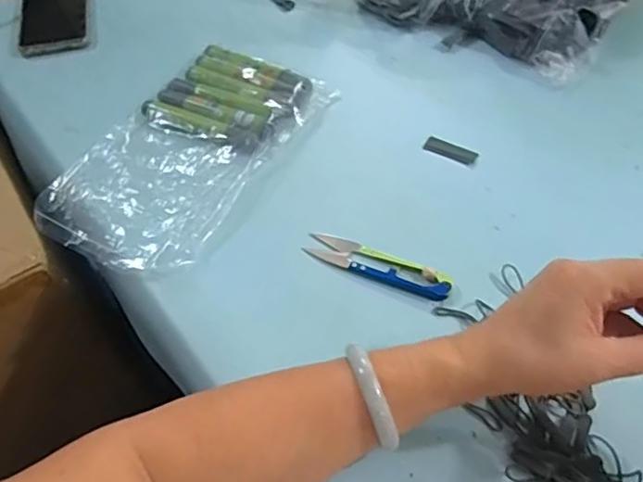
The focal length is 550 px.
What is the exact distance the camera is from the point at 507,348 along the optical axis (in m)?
0.302

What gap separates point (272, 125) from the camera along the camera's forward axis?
1.682 feet

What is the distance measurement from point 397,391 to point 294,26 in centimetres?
47.2

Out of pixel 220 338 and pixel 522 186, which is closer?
pixel 220 338

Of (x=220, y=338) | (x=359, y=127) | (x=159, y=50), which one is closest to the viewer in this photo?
(x=220, y=338)

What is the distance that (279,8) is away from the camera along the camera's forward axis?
0.661 metres

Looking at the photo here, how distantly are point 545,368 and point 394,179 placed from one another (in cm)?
24.1

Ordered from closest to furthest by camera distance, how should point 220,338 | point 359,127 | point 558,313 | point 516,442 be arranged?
1. point 558,313
2. point 516,442
3. point 220,338
4. point 359,127

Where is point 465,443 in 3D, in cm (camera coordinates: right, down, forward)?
(9.3, 13.0, 35.4)

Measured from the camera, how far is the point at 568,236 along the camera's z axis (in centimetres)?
44.9

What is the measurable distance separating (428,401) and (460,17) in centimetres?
45.6

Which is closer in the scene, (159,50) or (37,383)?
(37,383)

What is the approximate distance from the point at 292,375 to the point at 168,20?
486mm

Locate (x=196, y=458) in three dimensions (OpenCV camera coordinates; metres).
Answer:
(-0.068, 0.119, 0.301)

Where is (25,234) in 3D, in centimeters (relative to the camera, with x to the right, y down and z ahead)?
(-26.3, -0.5, 48.9)

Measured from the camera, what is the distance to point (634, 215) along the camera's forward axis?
461 millimetres

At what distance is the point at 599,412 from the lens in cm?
36.5

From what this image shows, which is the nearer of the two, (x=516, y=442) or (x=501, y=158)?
(x=516, y=442)

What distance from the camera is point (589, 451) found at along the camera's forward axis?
341mm

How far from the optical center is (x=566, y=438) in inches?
13.68

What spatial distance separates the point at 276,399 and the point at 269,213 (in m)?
0.196

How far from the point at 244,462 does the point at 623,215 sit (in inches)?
14.36

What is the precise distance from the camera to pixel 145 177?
1.618 feet
